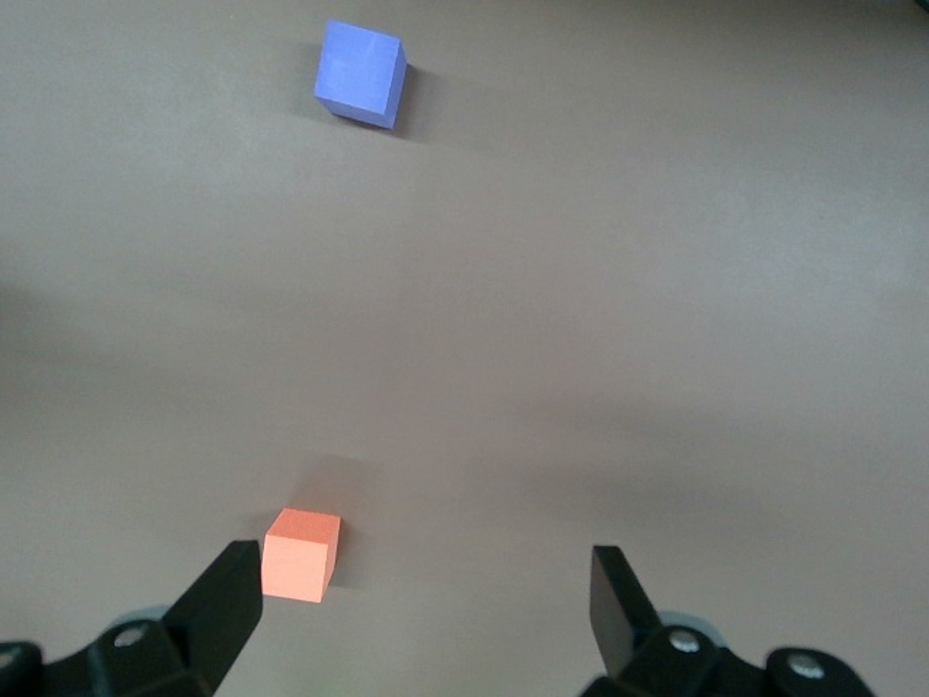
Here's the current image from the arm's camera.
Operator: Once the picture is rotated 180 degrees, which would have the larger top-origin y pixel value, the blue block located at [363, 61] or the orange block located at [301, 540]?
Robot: The blue block.
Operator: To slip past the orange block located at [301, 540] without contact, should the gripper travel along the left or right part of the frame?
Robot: Right.
